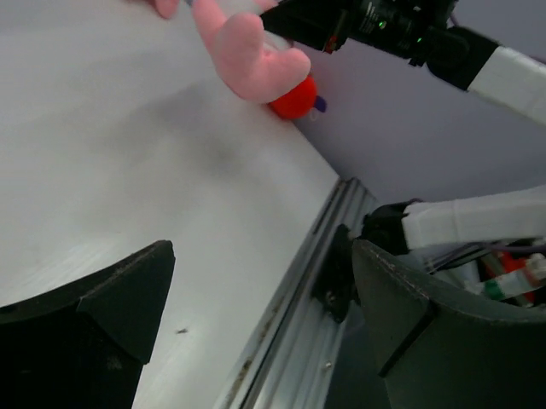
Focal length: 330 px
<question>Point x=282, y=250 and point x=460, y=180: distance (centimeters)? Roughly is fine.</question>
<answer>~47cm</answer>
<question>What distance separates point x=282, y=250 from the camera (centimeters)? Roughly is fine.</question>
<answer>~51cm</answer>
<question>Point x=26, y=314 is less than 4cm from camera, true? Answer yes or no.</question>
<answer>no</answer>
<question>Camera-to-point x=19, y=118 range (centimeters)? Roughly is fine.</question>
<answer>~34cm</answer>
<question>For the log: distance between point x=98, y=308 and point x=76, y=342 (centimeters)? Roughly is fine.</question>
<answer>~1cm</answer>
